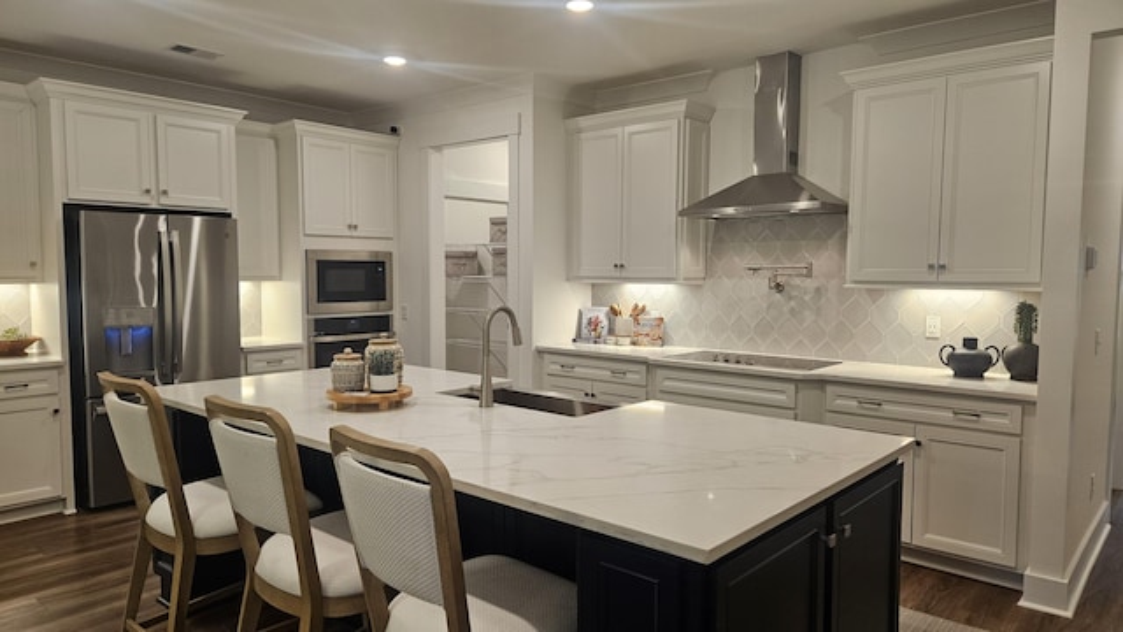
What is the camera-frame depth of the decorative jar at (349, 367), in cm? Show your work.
Edge pixels: (347, 347), (347, 392)
Real size parallel to the image plane ≈ 16.0 cm
Apparent size = 392 − 347 = 45 px
Focal length ≈ 770 px
Depth = focal length × real size / apparent size = 770 × 16.0 / 45 = 273.8 cm
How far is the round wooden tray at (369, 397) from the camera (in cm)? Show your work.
Edge pixels: (327, 400), (411, 395)
Real size parallel to the image plane ≈ 29.2 cm
Apparent size = √((411 − 327)² + (400 − 395)²) = 84 px
Depth = focal length × real size / apparent size = 770 × 29.2 / 84 = 267.7 cm
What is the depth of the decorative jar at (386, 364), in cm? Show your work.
Edge pixels: (383, 336), (383, 393)
Real size parallel to the image plane ≈ 20.0 cm
Apparent size = 393 − 336 = 57 px
Depth = focal length × real size / apparent size = 770 × 20.0 / 57 = 270.2 cm
